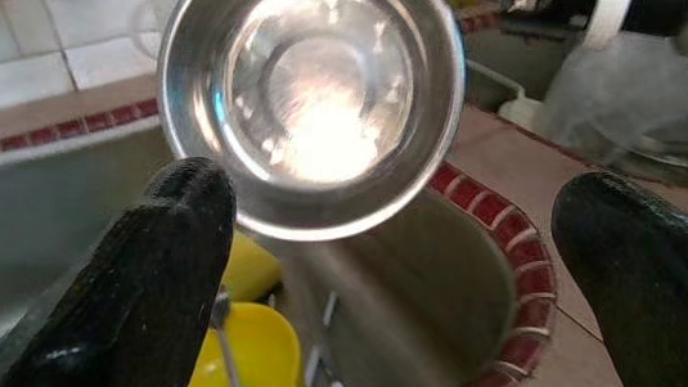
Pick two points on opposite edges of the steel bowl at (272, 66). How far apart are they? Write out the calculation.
Physical size ≈ 14.4 cm
Edges: (176, 7), (435, 167)
Apparent size = sqrt((435 - 176)^2 + (167 - 7)^2) = 304 px
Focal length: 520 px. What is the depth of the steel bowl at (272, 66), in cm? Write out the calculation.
Depth = focal length * physical size / apparent size = 520 * 14.4 / 304 = 24.6 cm
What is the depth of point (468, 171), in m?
0.310
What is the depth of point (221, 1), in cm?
25.5
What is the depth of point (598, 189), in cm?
9.3
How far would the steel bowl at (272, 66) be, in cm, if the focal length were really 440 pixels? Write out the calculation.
Depth = focal length * physical size / apparent size = 440 * 14.4 / 304 = 20.8 cm
